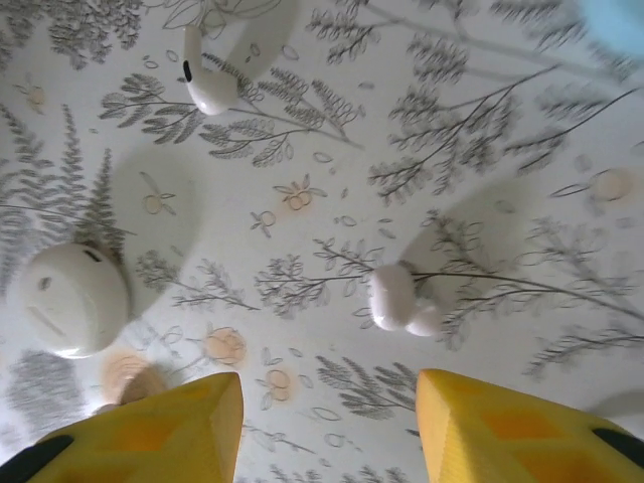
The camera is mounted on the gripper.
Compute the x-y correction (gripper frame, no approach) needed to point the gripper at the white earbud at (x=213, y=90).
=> The sideways and vertical offset from the gripper's axis to the white earbud at (x=213, y=90) is 1.5 in to the left and 2.4 in up.
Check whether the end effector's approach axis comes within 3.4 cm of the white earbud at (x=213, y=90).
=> no
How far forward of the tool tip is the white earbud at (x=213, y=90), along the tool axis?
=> Only counting the approach direction, the white earbud at (x=213, y=90) is forward of the fingertip plane by 2.8 in.
